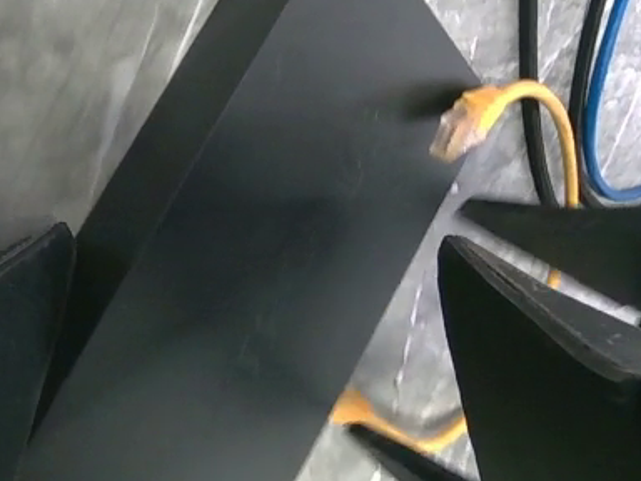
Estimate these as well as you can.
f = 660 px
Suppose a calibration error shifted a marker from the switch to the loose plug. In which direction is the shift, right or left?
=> right
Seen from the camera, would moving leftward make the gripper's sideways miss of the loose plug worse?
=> yes
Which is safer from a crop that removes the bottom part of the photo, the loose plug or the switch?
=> the loose plug
